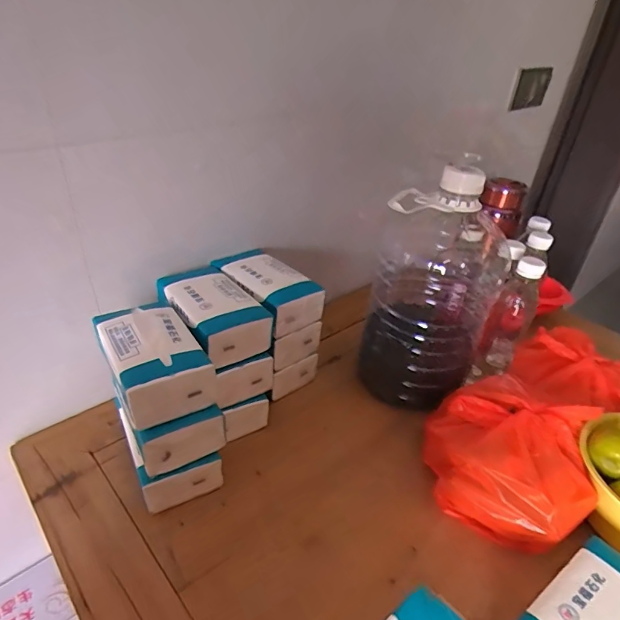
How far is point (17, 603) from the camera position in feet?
2.014

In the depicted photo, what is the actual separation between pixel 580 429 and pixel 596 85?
6.236 ft

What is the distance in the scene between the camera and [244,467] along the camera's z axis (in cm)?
54.7

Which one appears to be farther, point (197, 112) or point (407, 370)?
point (407, 370)

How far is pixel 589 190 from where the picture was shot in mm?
2149

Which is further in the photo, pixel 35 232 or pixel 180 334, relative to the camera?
pixel 35 232

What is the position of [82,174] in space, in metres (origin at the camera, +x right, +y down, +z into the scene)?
(-0.267, -0.159, 0.515)

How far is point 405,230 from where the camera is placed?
25.28 inches

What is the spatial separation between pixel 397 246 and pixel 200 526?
0.456 m

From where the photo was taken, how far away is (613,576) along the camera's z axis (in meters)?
0.414

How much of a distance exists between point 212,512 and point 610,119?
2.260 meters

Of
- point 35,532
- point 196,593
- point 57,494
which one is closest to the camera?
point 196,593

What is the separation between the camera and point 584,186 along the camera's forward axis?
214.5 centimetres

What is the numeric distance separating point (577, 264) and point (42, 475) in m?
2.527

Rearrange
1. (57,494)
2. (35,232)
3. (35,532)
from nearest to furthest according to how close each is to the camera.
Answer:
(57,494), (35,232), (35,532)

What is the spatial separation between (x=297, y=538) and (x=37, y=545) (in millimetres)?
452

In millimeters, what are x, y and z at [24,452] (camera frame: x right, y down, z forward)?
(-368, 184, 547)

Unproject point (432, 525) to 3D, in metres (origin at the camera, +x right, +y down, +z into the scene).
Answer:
(0.138, 0.245, 0.497)

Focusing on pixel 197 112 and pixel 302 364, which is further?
pixel 302 364

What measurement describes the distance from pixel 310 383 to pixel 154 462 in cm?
30.2

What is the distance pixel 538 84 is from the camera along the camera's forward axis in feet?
3.719

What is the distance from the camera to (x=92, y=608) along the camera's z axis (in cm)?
40.4

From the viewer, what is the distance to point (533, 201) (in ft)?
7.470
